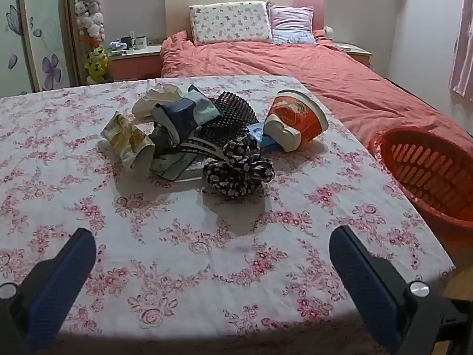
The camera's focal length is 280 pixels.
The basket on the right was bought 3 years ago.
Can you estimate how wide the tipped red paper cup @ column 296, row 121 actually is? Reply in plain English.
7.6 centimeters, roughly.
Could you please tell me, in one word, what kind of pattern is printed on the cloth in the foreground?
Floral
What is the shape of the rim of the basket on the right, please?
Round, like a circle
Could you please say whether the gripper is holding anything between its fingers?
No, there is nothing held between the gripper's fingers.
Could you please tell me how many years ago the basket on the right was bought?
The basket on the right was bought 3 years ago.
